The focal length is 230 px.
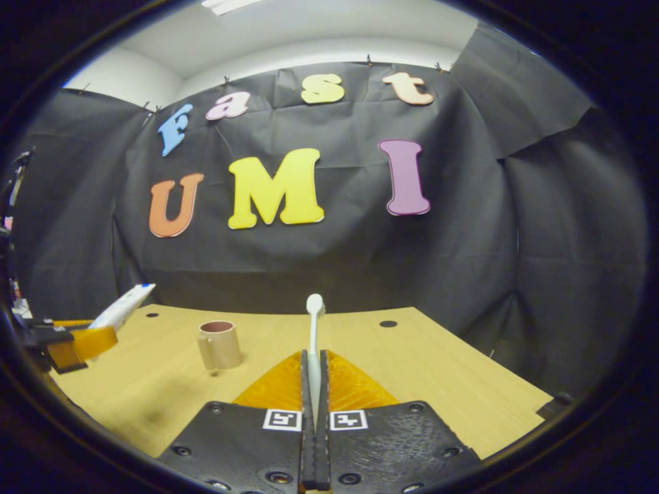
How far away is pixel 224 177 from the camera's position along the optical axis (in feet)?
2.501

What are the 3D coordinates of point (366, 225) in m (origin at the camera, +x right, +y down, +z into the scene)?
(0.119, -0.079, 0.698)

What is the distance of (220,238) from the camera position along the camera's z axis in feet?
2.449

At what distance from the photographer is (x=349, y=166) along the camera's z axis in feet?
2.344

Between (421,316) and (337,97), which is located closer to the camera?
(421,316)

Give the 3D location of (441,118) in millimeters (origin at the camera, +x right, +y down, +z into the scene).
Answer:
(467, -603, 664)

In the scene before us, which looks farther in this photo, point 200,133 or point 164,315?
point 200,133

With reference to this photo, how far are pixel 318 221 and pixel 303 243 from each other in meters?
0.097

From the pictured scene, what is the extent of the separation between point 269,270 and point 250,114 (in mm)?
787

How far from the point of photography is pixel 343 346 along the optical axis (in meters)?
0.485

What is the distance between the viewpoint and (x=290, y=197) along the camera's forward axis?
28.84 inches

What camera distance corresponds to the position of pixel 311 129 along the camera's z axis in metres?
0.746

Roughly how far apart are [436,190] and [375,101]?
1.677ft

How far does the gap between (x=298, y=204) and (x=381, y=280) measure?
0.408 metres

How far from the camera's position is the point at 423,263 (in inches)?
27.47

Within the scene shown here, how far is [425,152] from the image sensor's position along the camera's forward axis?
26.61 inches

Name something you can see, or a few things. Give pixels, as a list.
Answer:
- white wall [280, 56]
